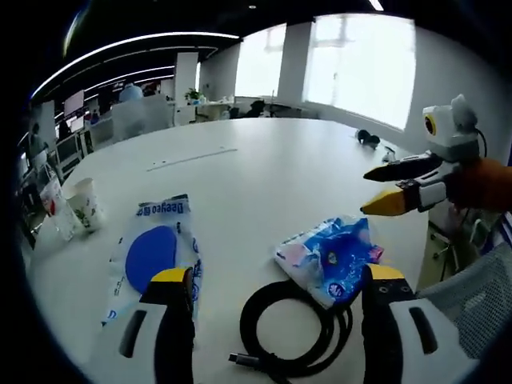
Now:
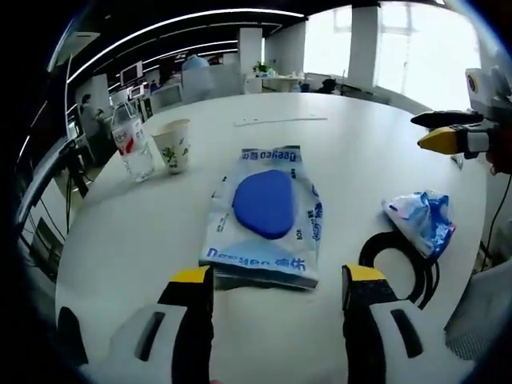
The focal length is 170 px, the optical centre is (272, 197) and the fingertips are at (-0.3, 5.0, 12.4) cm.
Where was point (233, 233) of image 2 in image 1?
[127, 295]
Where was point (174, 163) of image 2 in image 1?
[87, 223]
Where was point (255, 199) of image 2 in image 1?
[143, 261]
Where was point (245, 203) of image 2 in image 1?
[134, 266]
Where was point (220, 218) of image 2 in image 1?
[116, 281]
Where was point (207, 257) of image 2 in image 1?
[107, 319]
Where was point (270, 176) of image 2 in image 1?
[157, 233]
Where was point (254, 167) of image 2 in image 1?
[146, 224]
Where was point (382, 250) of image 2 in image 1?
[271, 303]
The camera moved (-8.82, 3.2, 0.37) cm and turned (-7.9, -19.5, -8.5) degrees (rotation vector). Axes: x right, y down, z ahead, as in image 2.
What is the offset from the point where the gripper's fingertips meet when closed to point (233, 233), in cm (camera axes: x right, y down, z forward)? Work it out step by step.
Match in image 1: (127, 295)
Lens distortion: too large to triangulate
Depth by eye ~ 16.9 cm
Right of the camera ~ -4.0 cm
Down from the camera ~ 3.7 cm
Offset = (right, down, depth) - fingertips = (-4.0, 3.7, 16.9) - (-0.3, 5.0, 12.4) = (-3.7, -1.3, 4.5) cm
Is that point where the fingertips would close? no
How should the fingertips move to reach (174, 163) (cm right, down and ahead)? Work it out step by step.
Match in image 1: (87, 223)
Lens distortion: too large to triangulate
Depth by eye ~ 25.0 cm
Right of the camera ~ -16.5 cm
Down from the camera ~ -5.7 cm
Offset = (right, down, depth) - fingertips = (-16.5, -5.7, 25.0) - (-0.3, 5.0, 12.4) = (-16.2, -10.7, 12.6) cm
Is that point where the fingertips would close? no
